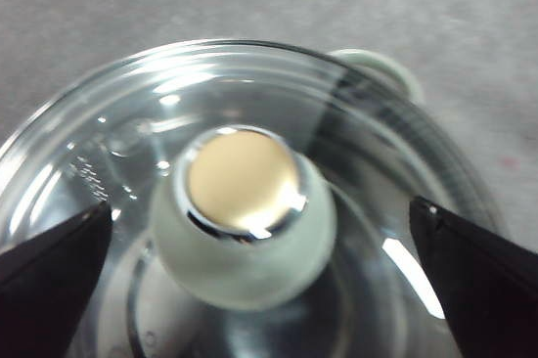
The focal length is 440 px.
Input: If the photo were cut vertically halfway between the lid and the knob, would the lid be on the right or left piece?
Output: left
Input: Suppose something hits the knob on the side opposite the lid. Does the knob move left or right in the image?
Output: left
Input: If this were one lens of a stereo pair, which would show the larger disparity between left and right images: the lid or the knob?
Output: the knob
